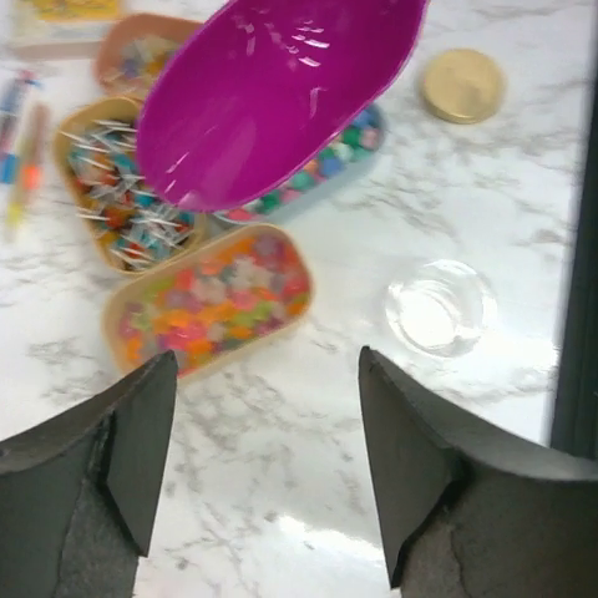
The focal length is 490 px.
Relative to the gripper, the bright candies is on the left.
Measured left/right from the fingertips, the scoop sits 4 mm to the right.
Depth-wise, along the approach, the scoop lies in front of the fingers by 85 mm.
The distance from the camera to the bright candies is 451 mm.
